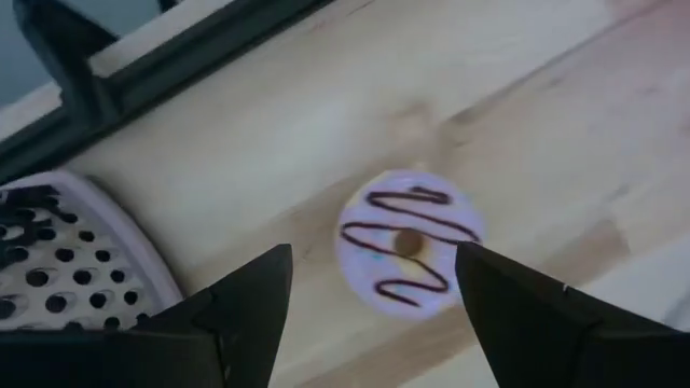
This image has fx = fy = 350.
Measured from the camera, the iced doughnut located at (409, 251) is 18.6 centimeters away.
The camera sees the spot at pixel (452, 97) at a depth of 20.9 centimeters.
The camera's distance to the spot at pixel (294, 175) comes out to 21.2 centimeters.
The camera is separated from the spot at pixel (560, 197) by 21.1 centimeters.
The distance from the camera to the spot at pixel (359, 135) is 21.0 centimeters.
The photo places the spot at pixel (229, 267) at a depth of 21.5 centimeters.
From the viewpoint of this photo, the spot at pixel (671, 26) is 20.6 centimeters away.
